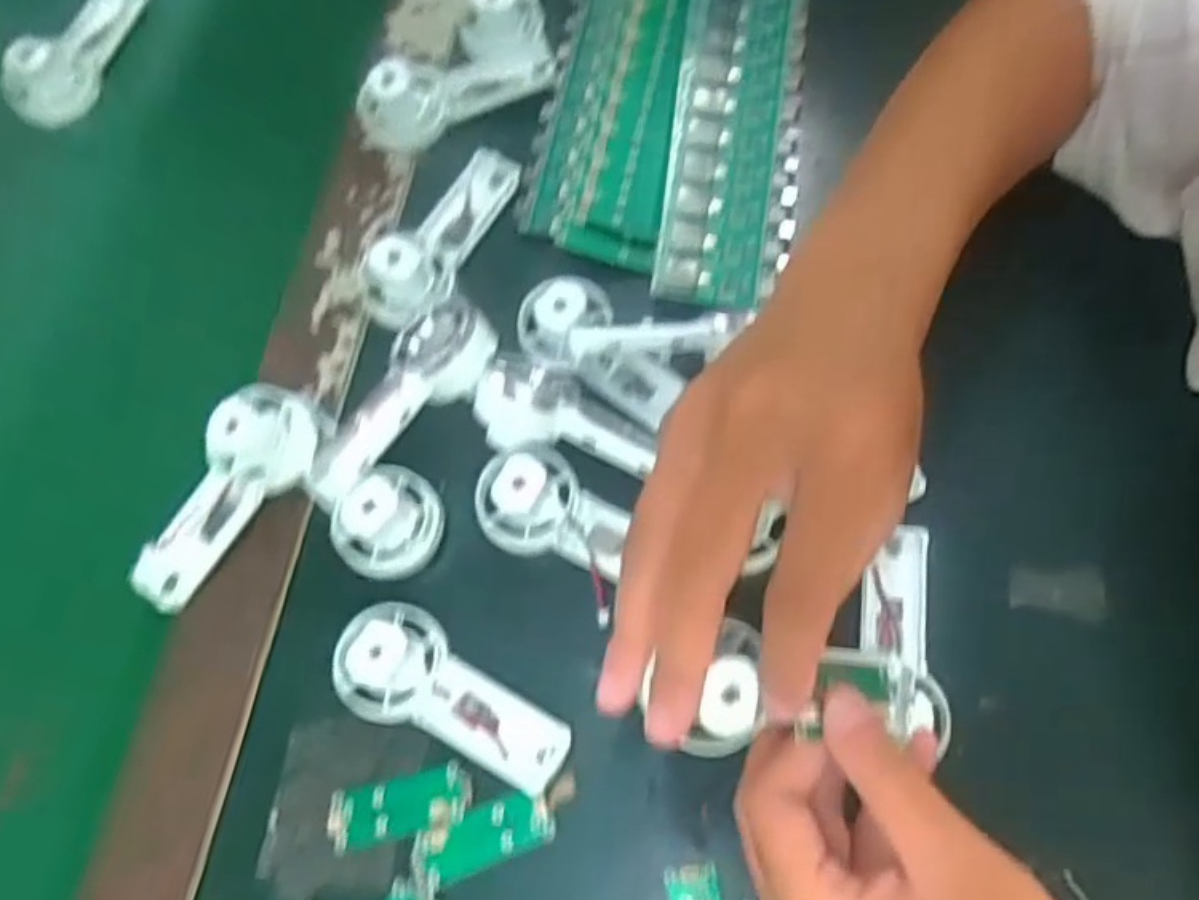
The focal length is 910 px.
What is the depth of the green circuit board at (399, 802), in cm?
33.1
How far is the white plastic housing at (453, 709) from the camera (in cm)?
33.4
